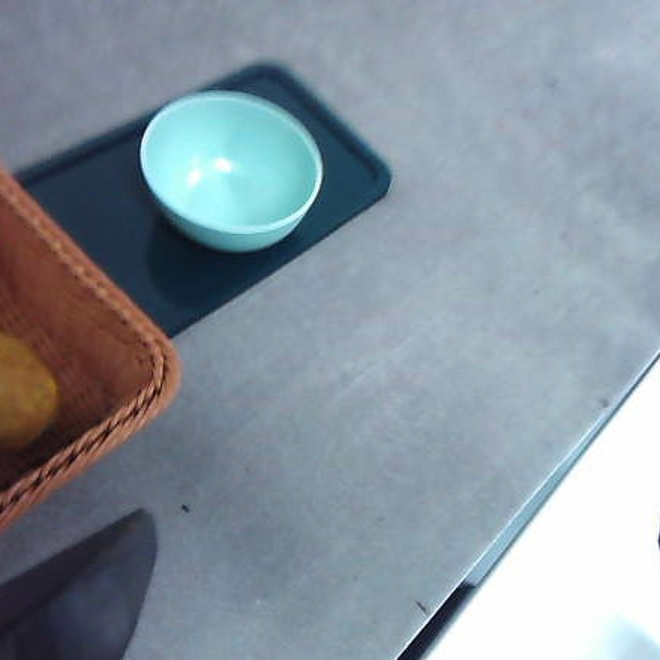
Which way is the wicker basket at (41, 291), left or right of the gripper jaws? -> left
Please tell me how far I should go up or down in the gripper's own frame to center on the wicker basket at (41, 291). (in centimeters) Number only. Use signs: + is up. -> -3.6
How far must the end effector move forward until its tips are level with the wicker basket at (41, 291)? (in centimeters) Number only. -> 30.3
